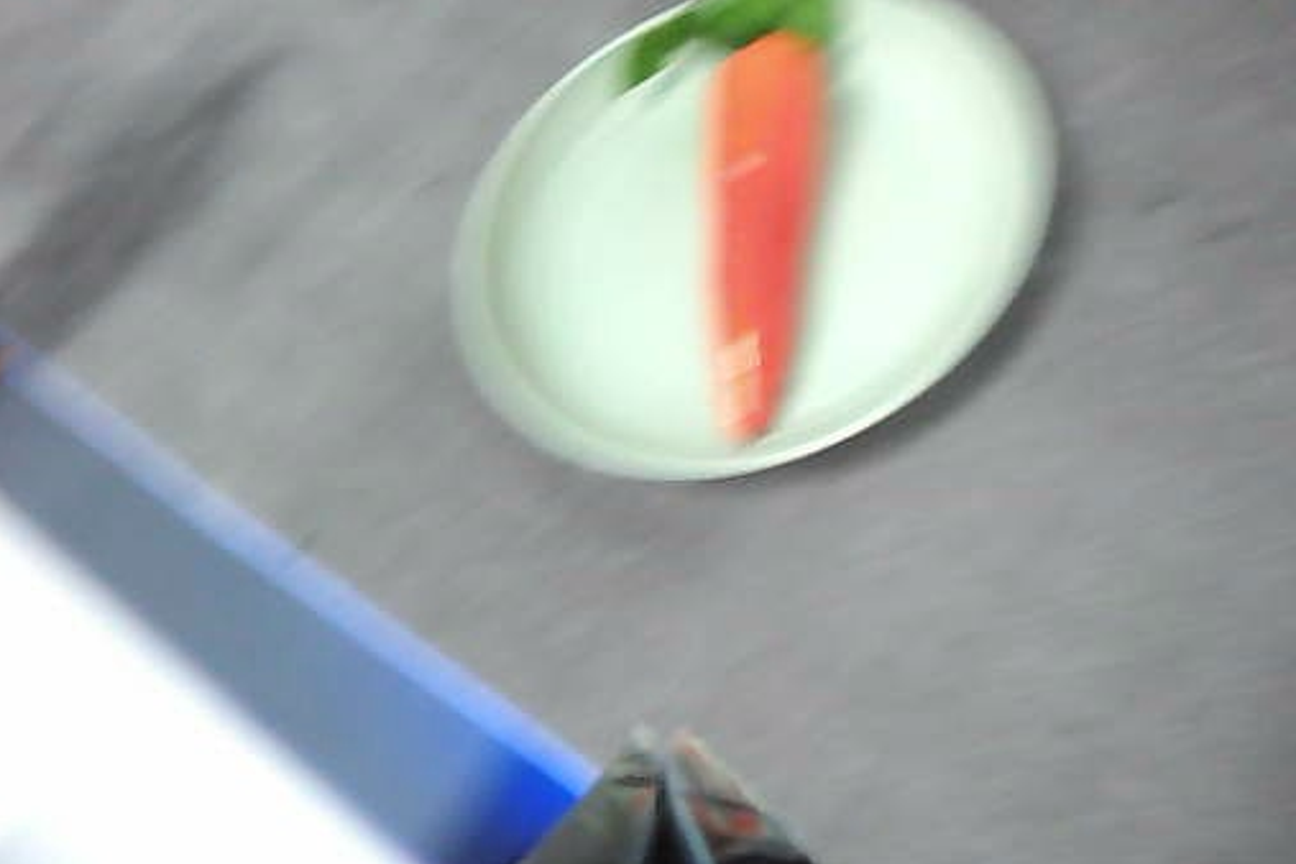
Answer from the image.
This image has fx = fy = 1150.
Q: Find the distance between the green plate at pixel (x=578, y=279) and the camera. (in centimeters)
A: 43.4 cm
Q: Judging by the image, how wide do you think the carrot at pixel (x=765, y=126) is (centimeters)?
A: 3.3 cm
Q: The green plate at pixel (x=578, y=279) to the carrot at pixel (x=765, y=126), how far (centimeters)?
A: 9.0 cm
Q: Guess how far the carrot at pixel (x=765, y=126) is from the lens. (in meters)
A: 0.389 m
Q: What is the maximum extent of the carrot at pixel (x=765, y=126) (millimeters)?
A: 139 mm
